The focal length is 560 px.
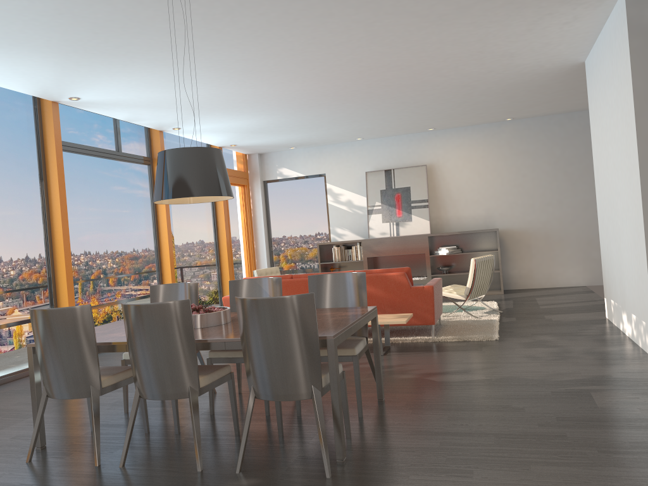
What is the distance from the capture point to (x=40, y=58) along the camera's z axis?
5244mm

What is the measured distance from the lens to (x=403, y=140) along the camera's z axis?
11.0m

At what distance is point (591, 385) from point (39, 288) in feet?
19.1

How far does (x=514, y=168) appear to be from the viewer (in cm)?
1045

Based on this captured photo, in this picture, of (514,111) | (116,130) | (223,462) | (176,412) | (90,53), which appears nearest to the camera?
(223,462)

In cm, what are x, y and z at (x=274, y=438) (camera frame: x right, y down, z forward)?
(-32, 129, 360)

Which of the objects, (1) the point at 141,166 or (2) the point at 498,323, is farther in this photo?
(1) the point at 141,166

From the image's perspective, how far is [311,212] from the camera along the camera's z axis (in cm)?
1173

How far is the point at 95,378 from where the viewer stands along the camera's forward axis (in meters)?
3.51

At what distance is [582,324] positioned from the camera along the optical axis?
6.52m

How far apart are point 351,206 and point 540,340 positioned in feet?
19.7

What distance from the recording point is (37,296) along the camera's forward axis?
21.2 feet

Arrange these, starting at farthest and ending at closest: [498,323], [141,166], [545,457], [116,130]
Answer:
[141,166], [116,130], [498,323], [545,457]

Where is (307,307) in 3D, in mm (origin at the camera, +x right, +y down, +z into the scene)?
(-87, 376, 3022)

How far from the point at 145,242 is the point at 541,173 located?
7050 millimetres

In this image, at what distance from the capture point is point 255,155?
1185cm

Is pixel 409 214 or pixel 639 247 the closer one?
pixel 639 247

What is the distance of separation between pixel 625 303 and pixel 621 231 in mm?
746

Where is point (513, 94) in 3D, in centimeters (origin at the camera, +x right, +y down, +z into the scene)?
(282, -213, 834)

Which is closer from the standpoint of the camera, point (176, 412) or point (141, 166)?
point (176, 412)

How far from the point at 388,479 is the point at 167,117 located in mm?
6430

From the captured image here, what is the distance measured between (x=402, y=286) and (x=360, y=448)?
122 inches

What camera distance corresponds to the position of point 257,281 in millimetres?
4730
